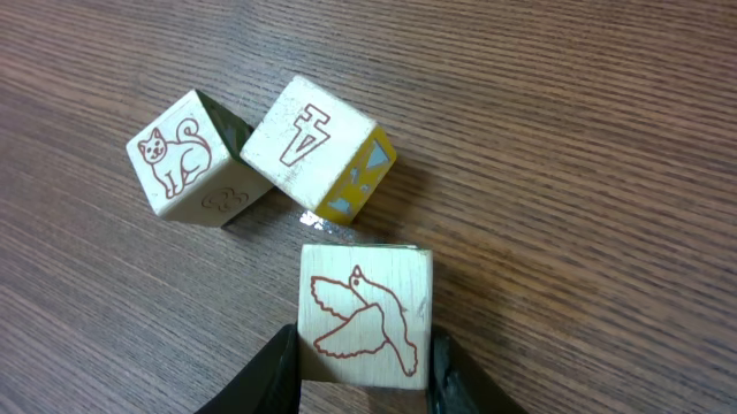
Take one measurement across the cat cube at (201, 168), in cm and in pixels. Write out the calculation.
Real size ≈ 4.0 cm
Edge pixels: (159, 116), (237, 213)
Size in the image = √((237 − 159)² + (213 − 116)²) = 124 px
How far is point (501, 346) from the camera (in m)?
0.109
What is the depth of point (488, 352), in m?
0.109
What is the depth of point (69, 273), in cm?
15.7
